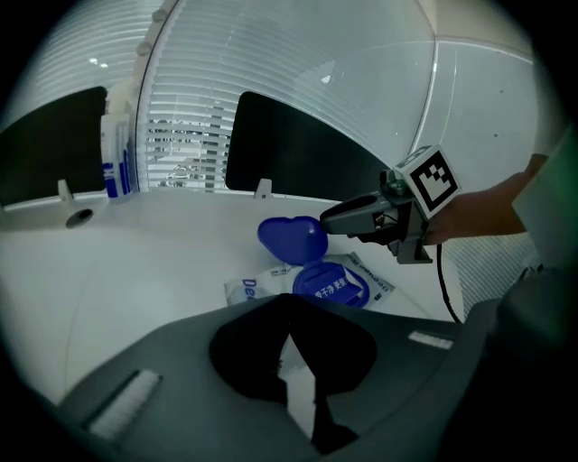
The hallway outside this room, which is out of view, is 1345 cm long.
Need depth of the spot at (275, 104) from the camera. I need it in millimetres.
Roughly 240 millimetres
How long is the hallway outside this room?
The hallway is 1345 cm long.
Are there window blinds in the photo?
Yes, there are.
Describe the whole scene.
A white work surface holds a pack of wipes with its blue lid open, and dark panels and window blinds are behind it. On the right, an arm reaches in with a hand-held device that carries a black-and-white square marker. Dark gripper parts fill the bottom of the view.
What is the true 3D distance from the spot at (333, 120) to the spot at (294, 144) in millimetres?
Roughly 170 millimetres
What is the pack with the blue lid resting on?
The pack with the blue lid is on the white table surface.
farther from camera: the spot at (189, 280) than the black panel seen at (307, 153)? True or false?
False
Which would the camera see as farther away: the spot at (333, 120) or the spot at (395, 217)?
The spot at (333, 120)
